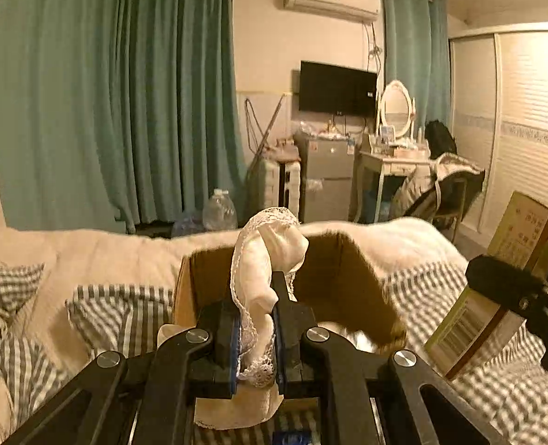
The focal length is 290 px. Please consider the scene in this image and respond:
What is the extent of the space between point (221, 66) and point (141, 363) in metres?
2.346

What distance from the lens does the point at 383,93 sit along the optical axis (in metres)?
2.276

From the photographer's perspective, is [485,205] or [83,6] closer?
[83,6]

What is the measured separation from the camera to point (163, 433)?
1.72 inches

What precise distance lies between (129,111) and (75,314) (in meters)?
2.139

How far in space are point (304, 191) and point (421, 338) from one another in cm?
176.8

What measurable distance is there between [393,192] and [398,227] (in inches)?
61.89

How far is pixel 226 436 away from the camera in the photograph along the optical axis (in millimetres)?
300

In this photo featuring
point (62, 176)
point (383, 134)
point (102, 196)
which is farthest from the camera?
point (383, 134)

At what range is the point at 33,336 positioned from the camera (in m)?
0.334

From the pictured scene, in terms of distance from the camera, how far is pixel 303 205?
2.155m

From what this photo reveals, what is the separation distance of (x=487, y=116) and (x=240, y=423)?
295.5cm

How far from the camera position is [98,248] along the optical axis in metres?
0.604

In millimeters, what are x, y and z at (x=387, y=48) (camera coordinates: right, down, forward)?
(1093, -1593, 2157)

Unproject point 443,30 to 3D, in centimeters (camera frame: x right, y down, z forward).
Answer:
(184.4, -196.2, 211.8)

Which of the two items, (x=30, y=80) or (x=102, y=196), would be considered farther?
(x=102, y=196)

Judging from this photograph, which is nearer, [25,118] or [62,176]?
[25,118]

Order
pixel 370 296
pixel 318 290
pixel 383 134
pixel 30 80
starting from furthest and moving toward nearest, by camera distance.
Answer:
pixel 383 134, pixel 30 80, pixel 318 290, pixel 370 296

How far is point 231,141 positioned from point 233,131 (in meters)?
0.082

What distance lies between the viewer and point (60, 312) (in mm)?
383

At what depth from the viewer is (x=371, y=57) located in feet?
7.211

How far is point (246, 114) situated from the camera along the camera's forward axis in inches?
86.96

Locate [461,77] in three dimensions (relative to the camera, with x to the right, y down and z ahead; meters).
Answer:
(1.971, -1.445, 2.199)
